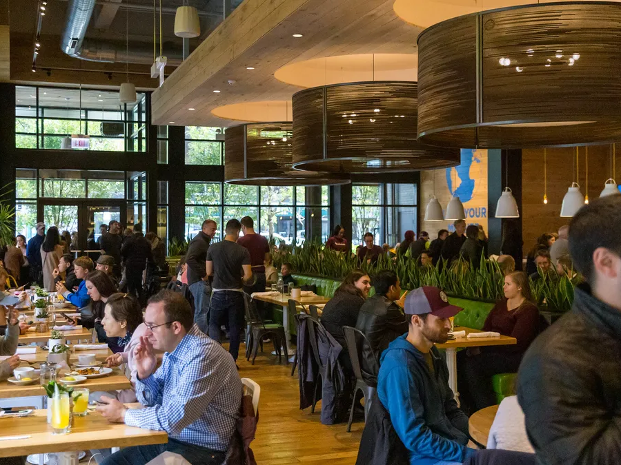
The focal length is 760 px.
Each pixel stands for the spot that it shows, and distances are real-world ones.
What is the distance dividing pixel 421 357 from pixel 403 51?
4.73m

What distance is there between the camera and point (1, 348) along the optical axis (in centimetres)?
507

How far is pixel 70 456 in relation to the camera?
144 inches

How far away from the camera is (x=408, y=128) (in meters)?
5.90

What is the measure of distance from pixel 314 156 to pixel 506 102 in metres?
2.60

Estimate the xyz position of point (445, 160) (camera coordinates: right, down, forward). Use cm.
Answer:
(119, -63, 673)

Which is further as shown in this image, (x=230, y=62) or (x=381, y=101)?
(x=230, y=62)

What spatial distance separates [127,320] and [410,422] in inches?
98.6

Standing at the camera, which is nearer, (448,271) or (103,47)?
(448,271)

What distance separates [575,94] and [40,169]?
17216 mm

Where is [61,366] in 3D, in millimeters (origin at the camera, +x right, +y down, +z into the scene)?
(-1426, 767, 4299)

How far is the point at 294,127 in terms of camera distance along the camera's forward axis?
256 inches

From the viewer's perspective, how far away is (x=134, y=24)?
1586 cm

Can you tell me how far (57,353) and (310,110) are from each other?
9.48 ft

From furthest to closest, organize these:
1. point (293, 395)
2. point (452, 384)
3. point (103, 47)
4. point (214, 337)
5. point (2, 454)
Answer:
point (103, 47) → point (214, 337) → point (293, 395) → point (452, 384) → point (2, 454)

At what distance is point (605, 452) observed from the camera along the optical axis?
4.37 feet

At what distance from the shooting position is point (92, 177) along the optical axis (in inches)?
768

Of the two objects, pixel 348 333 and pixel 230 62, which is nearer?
pixel 348 333

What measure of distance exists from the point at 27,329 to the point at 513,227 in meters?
7.69

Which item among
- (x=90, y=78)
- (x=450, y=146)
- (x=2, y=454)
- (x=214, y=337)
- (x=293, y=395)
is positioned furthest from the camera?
(x=90, y=78)

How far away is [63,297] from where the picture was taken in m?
8.76

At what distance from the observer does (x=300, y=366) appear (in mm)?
6618

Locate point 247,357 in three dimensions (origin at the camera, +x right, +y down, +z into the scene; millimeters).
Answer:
(-772, 1536, 9245)
